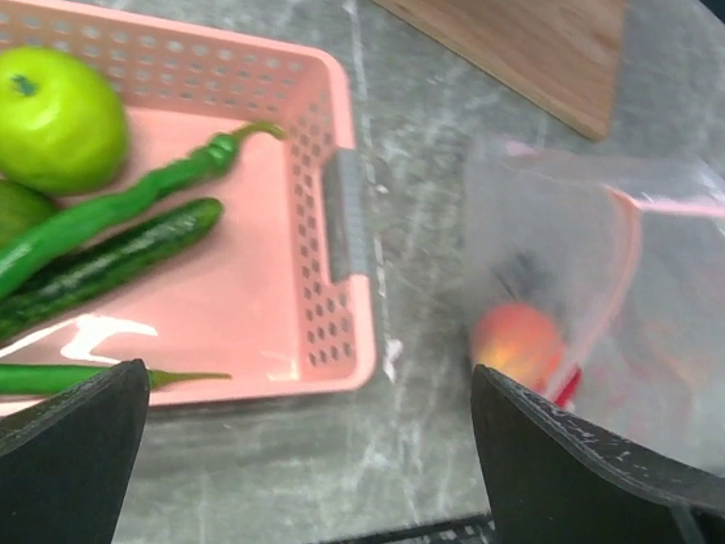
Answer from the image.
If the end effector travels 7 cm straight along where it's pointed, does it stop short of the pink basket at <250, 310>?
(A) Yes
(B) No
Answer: A
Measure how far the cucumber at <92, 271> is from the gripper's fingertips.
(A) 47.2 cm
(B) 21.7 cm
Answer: B
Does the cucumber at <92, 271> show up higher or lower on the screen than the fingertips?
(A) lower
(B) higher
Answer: B
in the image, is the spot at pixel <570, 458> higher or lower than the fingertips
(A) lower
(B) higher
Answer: A
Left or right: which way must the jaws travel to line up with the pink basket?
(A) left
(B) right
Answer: A
